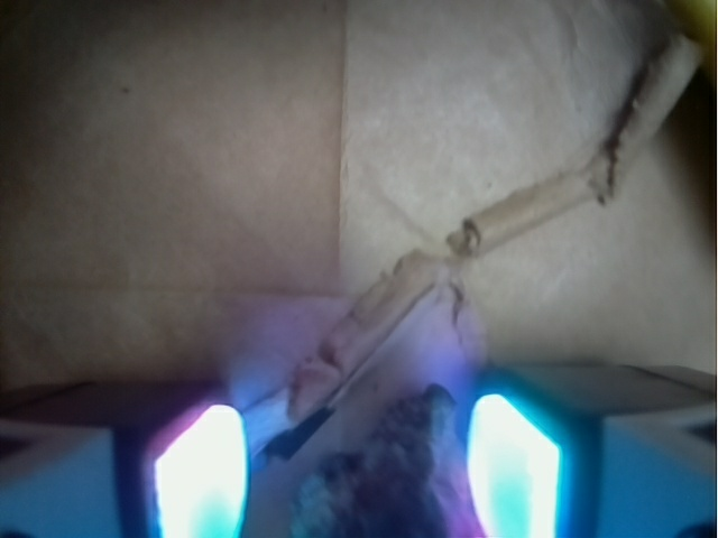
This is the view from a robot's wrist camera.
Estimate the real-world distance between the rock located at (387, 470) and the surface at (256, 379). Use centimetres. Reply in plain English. They're about 2.8 centimetres apart.
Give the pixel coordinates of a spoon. There isn't a spoon in this view.
